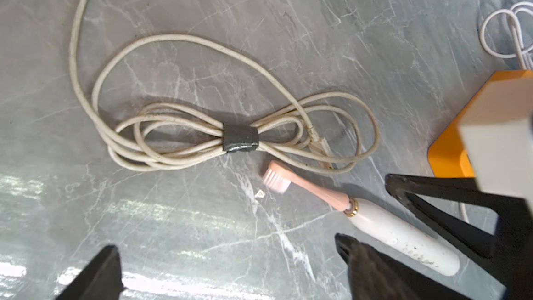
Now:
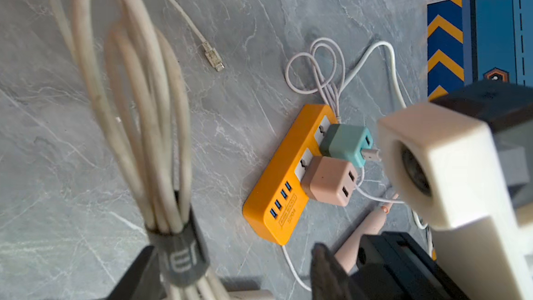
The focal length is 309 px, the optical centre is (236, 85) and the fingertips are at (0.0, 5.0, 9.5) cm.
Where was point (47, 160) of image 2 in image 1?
[289, 34]
